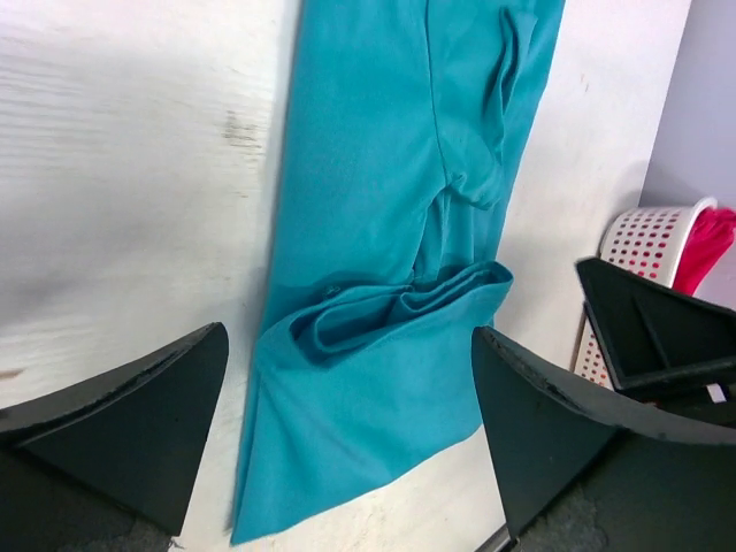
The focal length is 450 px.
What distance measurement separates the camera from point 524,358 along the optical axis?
0.362ft

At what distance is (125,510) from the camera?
0.088 metres

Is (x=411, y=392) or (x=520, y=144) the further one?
(x=520, y=144)

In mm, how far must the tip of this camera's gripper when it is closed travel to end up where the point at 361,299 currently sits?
105

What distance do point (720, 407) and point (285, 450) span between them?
0.762 feet

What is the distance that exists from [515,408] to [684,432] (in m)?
0.045

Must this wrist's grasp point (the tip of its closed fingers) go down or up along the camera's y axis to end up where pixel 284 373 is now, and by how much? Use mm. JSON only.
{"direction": "down", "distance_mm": 30}

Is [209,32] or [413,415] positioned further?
[413,415]

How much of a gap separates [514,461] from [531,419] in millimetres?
17

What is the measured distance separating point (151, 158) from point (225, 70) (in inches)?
1.90

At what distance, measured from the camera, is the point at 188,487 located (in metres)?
0.118

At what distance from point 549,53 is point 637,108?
27.8 centimetres

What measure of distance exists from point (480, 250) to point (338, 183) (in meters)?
0.148

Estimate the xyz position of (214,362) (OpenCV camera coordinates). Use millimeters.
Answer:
(-46, 25, 137)

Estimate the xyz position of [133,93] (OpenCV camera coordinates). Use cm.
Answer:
(-8.6, -6.9, 16.6)

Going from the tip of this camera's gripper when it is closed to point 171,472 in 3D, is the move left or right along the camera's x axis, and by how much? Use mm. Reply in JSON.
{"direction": "left", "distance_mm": 42}

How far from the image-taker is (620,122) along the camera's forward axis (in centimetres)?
50.6

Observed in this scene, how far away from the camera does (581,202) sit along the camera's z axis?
1.602 feet

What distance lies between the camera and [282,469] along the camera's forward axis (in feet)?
0.833

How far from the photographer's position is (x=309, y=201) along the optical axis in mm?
223

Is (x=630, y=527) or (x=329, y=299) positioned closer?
(x=630, y=527)

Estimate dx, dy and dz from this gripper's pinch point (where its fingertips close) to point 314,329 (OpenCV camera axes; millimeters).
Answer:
(-21, 7, 81)

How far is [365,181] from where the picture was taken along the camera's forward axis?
240mm

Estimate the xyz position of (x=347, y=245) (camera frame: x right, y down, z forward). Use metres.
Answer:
(-0.009, -0.019, 0.242)

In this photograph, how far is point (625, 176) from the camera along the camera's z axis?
22.04 inches

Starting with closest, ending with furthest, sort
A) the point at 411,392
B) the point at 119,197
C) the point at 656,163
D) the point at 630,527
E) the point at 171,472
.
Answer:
the point at 630,527, the point at 171,472, the point at 119,197, the point at 411,392, the point at 656,163

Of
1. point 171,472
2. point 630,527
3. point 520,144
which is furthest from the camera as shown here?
point 520,144
